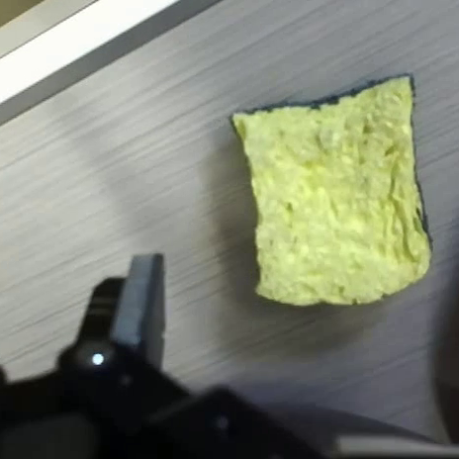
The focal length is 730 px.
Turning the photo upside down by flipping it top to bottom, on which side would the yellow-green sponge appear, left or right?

right

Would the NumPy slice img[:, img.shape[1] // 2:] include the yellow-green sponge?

yes

